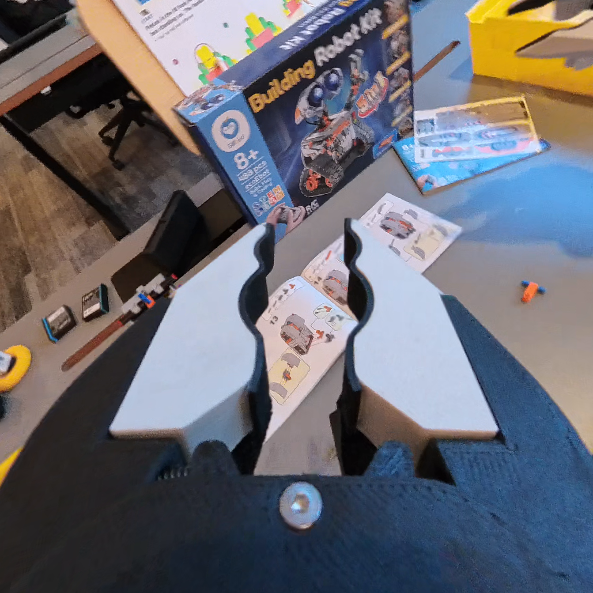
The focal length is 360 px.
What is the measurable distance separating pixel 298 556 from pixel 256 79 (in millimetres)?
408

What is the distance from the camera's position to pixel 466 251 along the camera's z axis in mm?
429

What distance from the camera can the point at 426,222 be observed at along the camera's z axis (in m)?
0.47

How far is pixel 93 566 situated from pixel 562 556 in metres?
0.06

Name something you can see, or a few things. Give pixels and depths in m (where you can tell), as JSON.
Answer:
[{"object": "open manual", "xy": [346, 296]}, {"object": "closed booklet", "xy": [437, 175], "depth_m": 0.493}, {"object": "kit box", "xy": [314, 117], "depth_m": 0.425}, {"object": "yellow bin", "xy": [498, 48], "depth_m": 0.510}]

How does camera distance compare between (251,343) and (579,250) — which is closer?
(251,343)

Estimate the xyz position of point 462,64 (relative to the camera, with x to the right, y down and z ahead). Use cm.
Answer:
(31.1, -43.7, 60.4)

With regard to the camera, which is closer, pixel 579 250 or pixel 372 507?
pixel 372 507

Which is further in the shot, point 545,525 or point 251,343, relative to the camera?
point 251,343

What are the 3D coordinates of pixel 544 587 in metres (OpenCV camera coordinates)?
(0.030, 0.034, 0.046)

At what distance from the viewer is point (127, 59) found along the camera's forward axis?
1.269ft

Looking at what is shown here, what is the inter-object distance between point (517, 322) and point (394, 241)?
0.17m

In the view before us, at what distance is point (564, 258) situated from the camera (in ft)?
1.27

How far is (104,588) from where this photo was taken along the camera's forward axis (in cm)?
4.8

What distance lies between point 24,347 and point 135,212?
1540 millimetres

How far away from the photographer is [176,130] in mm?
432

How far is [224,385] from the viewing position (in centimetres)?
7.5

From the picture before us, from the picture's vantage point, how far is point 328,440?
0.38 meters
